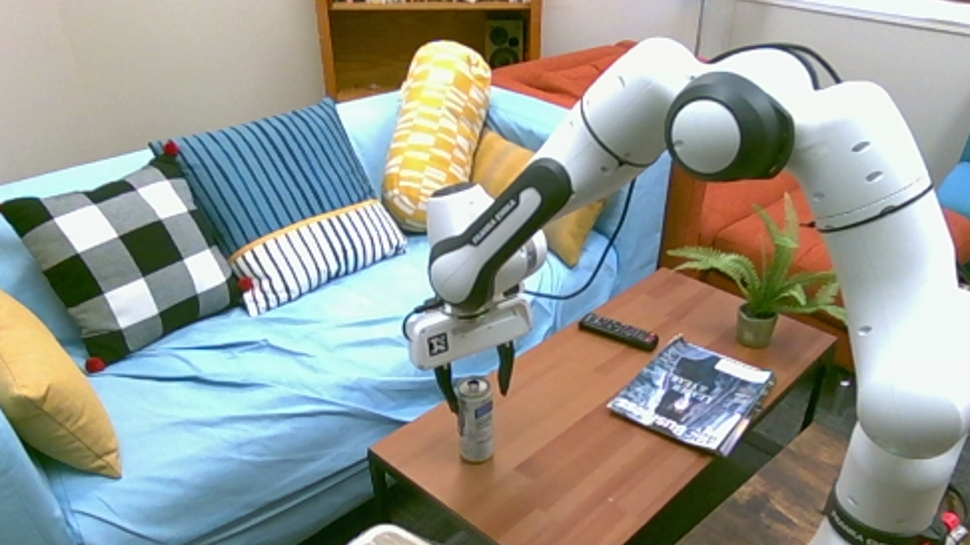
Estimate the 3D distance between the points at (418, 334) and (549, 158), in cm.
36.2
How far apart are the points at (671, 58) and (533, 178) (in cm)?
19.4
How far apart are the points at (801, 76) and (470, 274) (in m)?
0.432
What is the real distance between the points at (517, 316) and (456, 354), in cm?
11.4
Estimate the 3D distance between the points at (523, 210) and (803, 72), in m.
0.326
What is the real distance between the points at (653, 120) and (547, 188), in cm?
13.8
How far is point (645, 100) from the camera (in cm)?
81.8
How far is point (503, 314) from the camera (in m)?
1.205
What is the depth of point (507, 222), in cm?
92.8
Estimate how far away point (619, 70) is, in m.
0.837
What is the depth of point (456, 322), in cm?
116.4
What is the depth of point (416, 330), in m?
1.138
